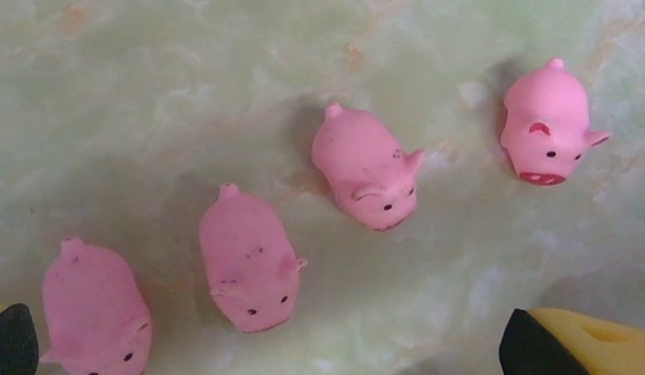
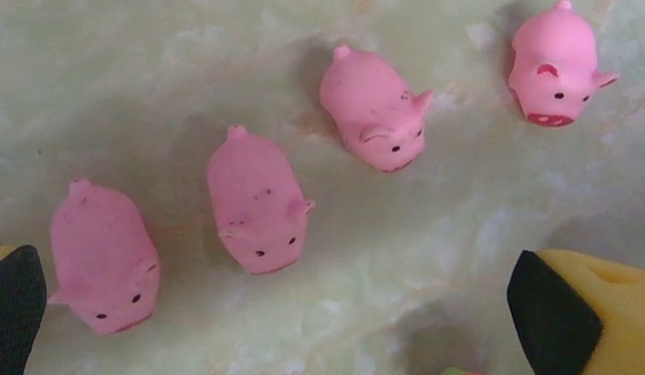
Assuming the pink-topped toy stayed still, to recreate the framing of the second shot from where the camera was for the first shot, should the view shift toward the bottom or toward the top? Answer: Toward the bottom.
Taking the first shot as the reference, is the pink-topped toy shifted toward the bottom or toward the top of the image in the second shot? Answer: Toward the top.
